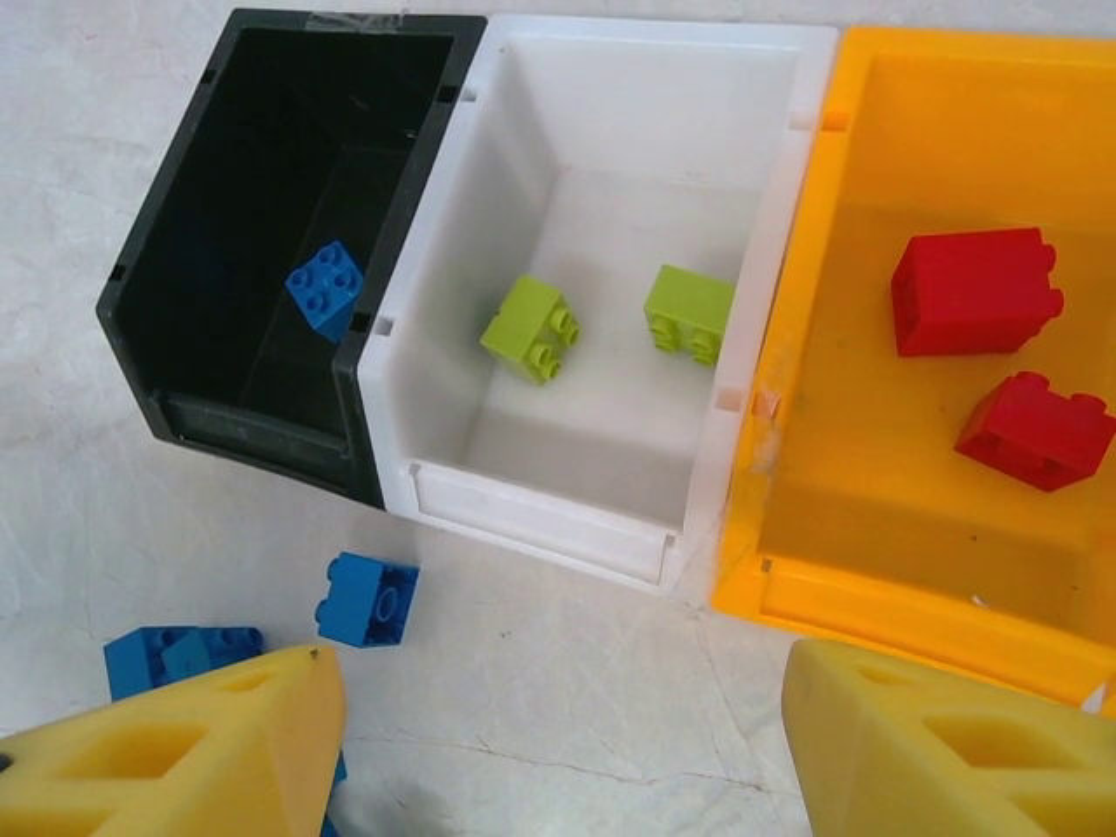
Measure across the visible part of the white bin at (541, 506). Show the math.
True size ≈ 11.8 cm
Opposite edges: (412, 228), (766, 315)
Size in the image = √((766 - 412)² + (315 - 228)²) = 365 px
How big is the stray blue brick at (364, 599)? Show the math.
True size ≈ 3.1 cm
Opposite edges: (354, 645), (374, 560)
Size in the image = √((374 - 354)² + (645 - 560)²) = 87 px
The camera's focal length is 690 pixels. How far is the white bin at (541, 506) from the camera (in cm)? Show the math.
Distance from the camera = focal length · true size / size in the image = 690 · 11.8 / 365 = 22.3 cm
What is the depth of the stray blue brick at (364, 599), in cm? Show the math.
Distance from the camera = focal length · true size / size in the image = 690 · 3.1 / 87 = 24.6 cm
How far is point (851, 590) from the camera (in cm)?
19.7
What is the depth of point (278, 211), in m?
0.309
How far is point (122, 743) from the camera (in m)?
0.069
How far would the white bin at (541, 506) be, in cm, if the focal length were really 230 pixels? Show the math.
Distance from the camera = focal length · true size / size in the image = 230 · 11.8 / 365 = 7.4 cm
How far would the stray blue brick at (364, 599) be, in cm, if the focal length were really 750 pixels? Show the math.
Distance from the camera = focal length · true size / size in the image = 750 · 3.1 / 87 = 26.7 cm
